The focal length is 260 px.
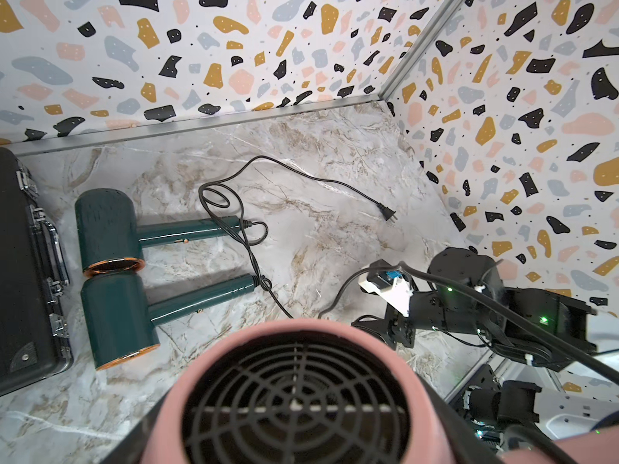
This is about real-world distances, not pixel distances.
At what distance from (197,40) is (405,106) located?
0.633 meters

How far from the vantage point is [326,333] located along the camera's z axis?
0.278 ft

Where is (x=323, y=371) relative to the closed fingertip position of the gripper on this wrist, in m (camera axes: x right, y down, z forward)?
(0.008, -0.014, -0.016)

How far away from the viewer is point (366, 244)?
612 mm

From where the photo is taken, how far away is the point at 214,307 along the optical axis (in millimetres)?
436

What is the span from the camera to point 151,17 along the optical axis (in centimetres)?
37.6

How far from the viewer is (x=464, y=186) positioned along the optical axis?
30.45 inches

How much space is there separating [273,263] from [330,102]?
488 millimetres

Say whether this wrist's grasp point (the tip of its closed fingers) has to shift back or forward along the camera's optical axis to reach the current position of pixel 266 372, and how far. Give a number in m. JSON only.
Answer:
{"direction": "back", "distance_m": 0.018}

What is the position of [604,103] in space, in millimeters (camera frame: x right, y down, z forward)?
(571, -234, 538)

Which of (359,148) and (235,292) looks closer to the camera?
(235,292)

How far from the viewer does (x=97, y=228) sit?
1.143 ft

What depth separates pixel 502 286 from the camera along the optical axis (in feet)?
1.116

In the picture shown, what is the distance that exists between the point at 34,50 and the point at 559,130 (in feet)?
3.082

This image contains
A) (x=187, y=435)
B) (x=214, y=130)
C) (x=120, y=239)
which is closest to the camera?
(x=187, y=435)

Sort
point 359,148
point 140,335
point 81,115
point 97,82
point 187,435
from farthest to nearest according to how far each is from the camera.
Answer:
point 359,148, point 81,115, point 97,82, point 140,335, point 187,435

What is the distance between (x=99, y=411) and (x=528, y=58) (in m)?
0.993

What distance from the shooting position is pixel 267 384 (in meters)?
0.072

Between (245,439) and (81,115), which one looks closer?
(245,439)

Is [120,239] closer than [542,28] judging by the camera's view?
Yes

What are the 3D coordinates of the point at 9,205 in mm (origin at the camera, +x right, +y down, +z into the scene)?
(-390, -32, 323)

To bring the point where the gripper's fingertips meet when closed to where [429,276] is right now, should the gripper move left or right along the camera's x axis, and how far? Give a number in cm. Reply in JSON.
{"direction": "right", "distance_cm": 16.0}

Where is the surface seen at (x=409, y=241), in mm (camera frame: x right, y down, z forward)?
(253, 24, 671)

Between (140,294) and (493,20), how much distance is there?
0.886 metres

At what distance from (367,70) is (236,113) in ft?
1.264

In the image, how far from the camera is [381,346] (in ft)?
0.259

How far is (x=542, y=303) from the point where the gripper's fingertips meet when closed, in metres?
0.373
